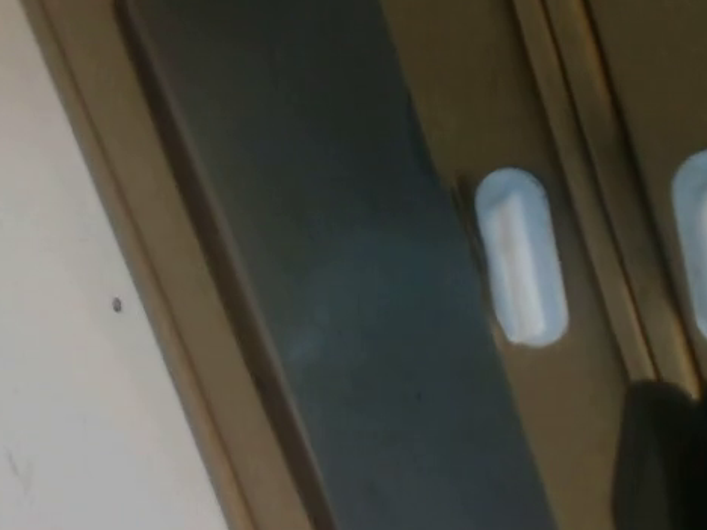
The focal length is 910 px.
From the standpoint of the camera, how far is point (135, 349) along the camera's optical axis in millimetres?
262

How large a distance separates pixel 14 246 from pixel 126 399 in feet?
0.171

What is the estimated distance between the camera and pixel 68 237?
25.3 cm

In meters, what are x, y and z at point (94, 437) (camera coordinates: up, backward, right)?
(-0.046, -0.245, -0.069)

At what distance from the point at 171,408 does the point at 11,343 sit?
54 millimetres

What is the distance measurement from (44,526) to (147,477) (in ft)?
0.112

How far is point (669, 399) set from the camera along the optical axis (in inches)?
4.17

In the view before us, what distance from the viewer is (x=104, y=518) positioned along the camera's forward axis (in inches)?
9.53

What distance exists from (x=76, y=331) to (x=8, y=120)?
0.060 m

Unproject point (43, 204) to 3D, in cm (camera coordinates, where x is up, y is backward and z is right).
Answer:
(1.7, -24.9, -8.5)

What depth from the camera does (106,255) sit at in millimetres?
262

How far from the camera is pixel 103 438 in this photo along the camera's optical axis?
0.809ft

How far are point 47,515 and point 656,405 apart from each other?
0.172m

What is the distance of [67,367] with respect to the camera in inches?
9.57

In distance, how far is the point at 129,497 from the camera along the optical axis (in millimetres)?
249

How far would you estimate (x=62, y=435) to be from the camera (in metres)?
0.237

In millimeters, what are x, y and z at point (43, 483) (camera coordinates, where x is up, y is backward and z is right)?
(-55, -230, -78)
